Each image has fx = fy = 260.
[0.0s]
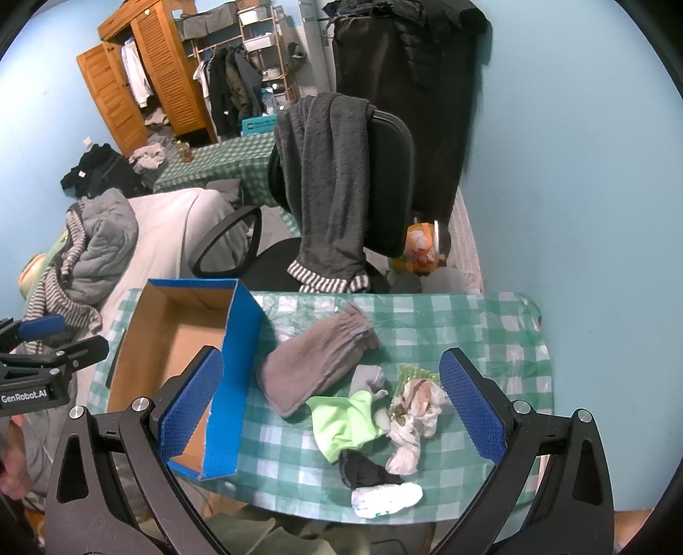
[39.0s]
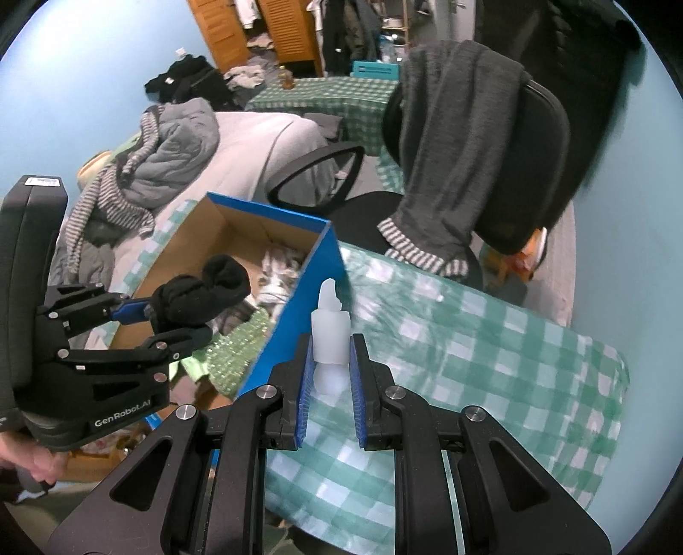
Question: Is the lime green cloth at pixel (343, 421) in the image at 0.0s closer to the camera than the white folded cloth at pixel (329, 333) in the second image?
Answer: no

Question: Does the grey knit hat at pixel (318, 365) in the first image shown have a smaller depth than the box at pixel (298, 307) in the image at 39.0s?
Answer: no

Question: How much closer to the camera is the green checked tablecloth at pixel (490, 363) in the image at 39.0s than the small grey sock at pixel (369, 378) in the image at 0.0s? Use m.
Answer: 0.068 meters

